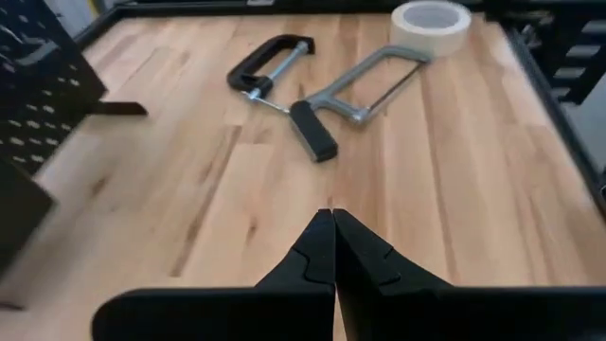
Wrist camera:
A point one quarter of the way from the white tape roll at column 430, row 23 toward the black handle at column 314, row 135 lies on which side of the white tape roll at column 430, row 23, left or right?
left

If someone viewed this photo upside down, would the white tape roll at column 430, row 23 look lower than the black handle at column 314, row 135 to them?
yes

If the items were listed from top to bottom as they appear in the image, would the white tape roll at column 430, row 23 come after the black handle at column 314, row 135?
no

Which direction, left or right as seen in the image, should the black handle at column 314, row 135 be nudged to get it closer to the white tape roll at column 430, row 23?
right

